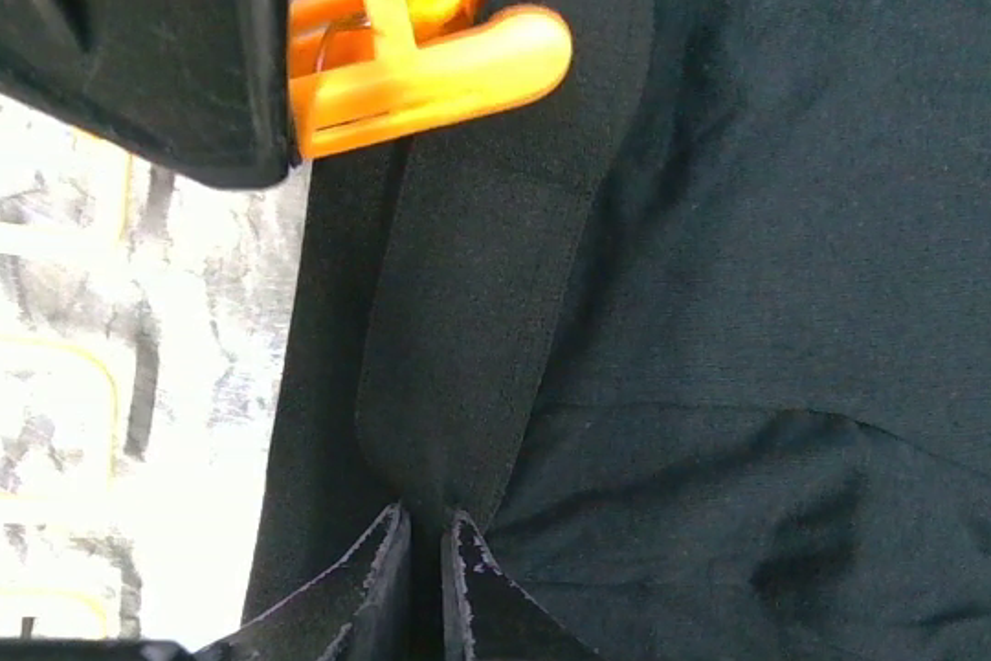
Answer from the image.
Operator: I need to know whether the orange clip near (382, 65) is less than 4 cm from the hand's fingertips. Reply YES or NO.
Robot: NO
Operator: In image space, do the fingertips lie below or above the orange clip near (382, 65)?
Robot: below
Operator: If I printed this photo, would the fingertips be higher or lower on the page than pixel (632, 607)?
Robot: higher
